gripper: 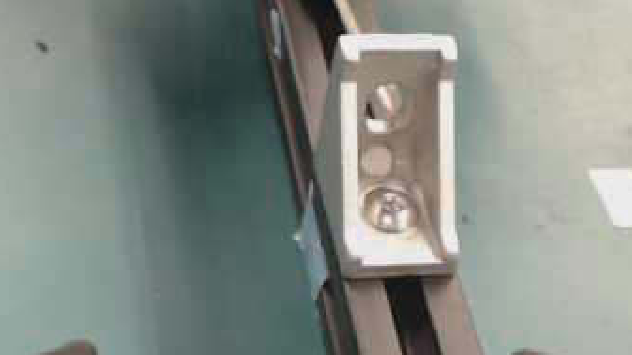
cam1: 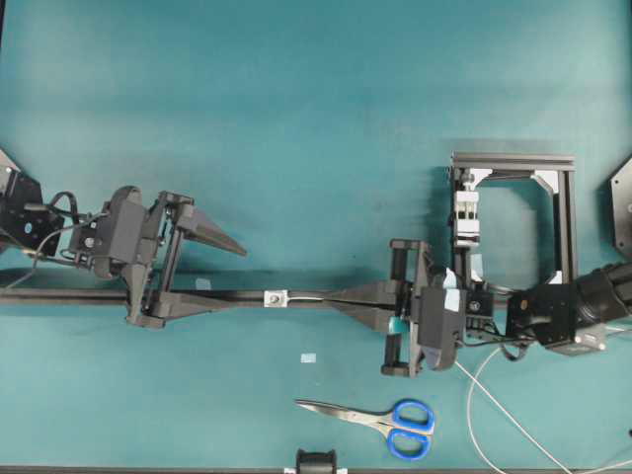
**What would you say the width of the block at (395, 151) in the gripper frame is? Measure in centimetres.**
2 cm

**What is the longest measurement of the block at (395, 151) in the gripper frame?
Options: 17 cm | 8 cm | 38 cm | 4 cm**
4 cm

